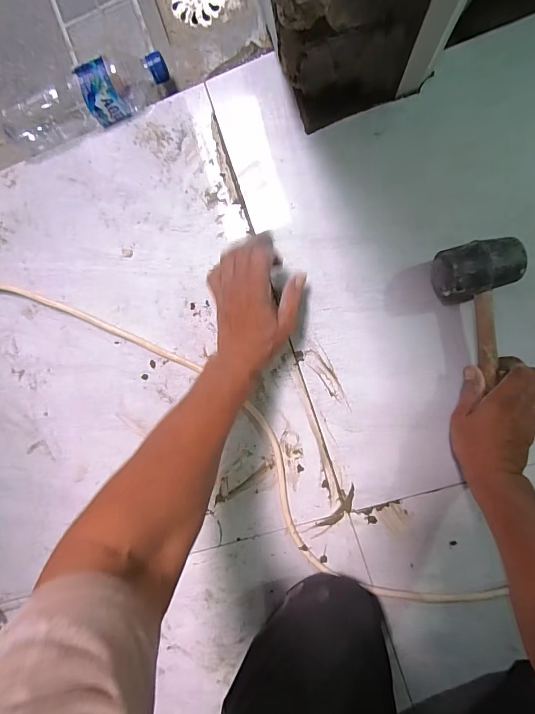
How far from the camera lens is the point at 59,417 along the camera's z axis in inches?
22.31

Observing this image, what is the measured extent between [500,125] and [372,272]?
230mm

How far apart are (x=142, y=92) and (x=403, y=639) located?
32.78 inches

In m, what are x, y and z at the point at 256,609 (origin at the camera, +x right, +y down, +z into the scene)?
(-0.015, 0.368, 0.555)

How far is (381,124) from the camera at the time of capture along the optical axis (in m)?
0.468

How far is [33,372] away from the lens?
22.16 inches

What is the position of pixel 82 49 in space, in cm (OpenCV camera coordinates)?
(-24.7, -41.3, 51.8)

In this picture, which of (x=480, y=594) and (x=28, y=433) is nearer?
(x=480, y=594)

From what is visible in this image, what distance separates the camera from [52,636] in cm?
20.2

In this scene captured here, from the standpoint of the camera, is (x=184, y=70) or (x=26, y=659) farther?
(x=184, y=70)

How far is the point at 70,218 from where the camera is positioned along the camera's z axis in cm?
52.4

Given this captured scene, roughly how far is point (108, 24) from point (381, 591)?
0.852 metres

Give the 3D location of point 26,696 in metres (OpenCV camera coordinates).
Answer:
(-0.106, 0.150, 0.172)

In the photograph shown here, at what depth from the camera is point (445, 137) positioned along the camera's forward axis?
46.6 cm

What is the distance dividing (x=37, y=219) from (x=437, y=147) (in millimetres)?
539

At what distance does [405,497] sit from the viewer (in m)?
0.516

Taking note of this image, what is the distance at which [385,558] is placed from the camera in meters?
0.528

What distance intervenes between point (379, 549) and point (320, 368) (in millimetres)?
267

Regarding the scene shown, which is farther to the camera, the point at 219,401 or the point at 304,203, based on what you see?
the point at 304,203

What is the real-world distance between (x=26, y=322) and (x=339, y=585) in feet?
1.806

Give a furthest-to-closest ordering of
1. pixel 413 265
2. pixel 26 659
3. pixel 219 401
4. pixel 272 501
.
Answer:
1. pixel 272 501
2. pixel 413 265
3. pixel 219 401
4. pixel 26 659

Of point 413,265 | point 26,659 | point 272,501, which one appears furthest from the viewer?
point 272,501

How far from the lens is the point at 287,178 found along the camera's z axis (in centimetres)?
48.9
